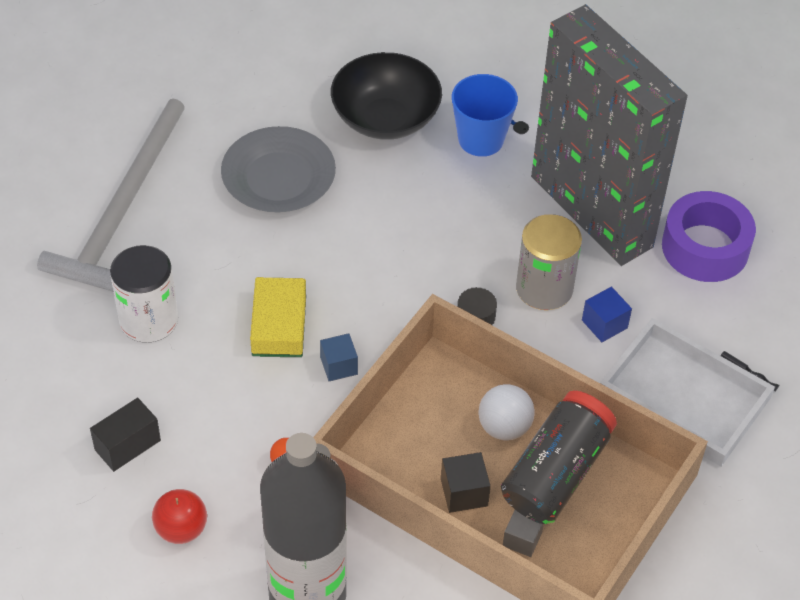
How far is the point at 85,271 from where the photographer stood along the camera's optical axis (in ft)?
7.129

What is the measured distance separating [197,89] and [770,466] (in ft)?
3.116

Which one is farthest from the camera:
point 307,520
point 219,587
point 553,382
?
point 553,382

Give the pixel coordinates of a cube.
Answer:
(606, 314)

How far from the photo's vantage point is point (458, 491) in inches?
77.24

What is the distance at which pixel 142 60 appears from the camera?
7.994ft

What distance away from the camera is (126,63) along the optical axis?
95.75 inches

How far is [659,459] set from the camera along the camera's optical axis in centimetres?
204.7

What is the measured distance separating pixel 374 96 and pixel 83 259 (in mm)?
485

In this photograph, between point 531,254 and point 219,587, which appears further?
point 531,254

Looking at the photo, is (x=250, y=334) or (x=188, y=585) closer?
(x=188, y=585)

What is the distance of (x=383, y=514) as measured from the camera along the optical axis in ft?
6.521

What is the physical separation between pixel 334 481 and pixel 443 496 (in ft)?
1.012

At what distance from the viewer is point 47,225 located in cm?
224.9

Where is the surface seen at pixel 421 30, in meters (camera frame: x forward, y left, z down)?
(2.486, -0.031, -0.392)

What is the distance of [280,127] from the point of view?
7.670 ft

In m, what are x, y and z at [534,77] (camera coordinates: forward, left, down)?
(2.434, -0.191, -0.316)

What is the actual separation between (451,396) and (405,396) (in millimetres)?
56
